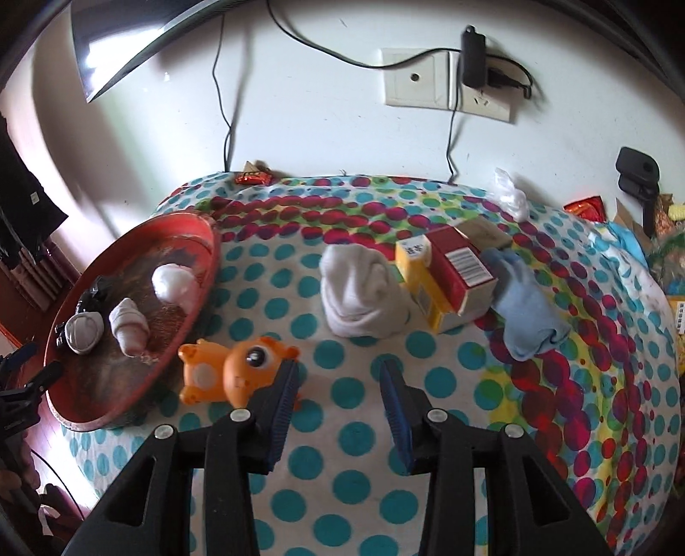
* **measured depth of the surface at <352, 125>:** 31 cm
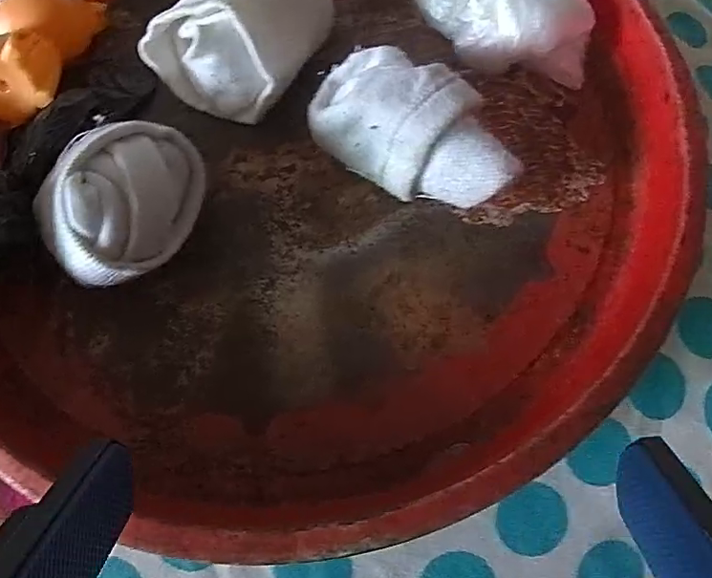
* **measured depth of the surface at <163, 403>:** 19 cm
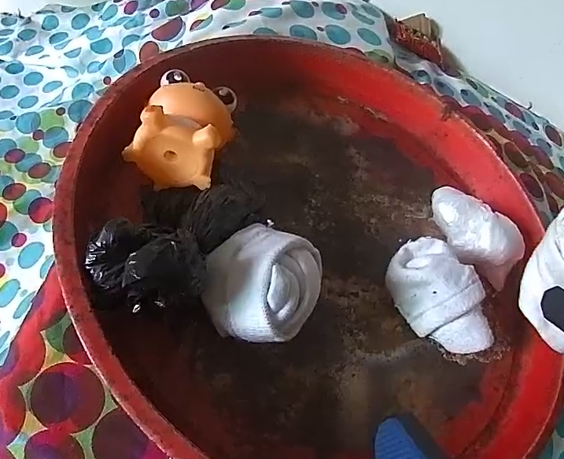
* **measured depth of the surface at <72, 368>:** 20 cm
